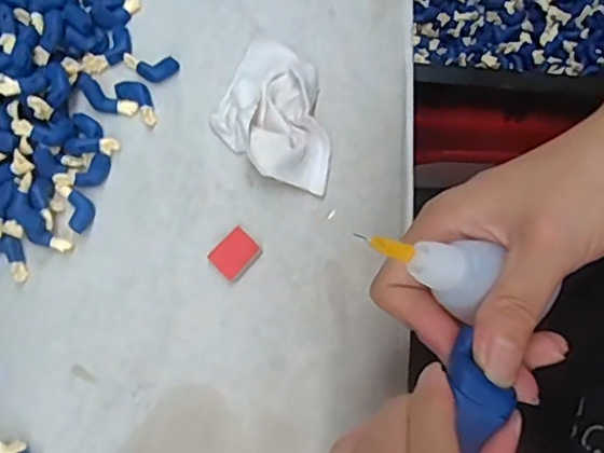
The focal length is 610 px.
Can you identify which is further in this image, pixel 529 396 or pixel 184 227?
pixel 184 227

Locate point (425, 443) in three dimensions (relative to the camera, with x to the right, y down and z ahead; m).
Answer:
(0.037, 0.066, 0.184)

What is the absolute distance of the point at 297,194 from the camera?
0.308 metres

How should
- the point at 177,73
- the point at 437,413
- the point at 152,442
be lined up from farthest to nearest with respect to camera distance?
the point at 177,73 → the point at 152,442 → the point at 437,413

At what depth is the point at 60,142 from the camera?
30.5 centimetres

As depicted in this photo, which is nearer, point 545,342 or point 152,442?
point 545,342

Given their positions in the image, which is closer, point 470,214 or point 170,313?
point 470,214

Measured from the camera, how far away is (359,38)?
12.81 inches

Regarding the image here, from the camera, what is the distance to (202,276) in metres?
0.302

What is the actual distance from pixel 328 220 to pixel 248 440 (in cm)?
11.3

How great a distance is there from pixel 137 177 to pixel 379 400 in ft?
0.536

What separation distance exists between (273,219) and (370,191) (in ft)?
0.168

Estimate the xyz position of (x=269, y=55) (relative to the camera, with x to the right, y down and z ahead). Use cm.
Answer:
(-1.7, -9.0, 32.1)

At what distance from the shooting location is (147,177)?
0.312m

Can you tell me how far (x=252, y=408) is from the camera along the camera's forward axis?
29.1cm

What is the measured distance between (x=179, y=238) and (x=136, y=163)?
4.5cm

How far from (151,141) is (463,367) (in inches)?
7.64

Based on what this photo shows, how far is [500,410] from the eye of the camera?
0.197 m

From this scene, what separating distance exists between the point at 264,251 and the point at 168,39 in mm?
127

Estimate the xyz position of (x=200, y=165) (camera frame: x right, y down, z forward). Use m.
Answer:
(-0.052, -0.031, 0.312)

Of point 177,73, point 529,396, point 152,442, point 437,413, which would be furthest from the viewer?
point 177,73

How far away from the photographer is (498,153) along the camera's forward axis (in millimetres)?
622

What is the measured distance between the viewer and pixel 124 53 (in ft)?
1.047
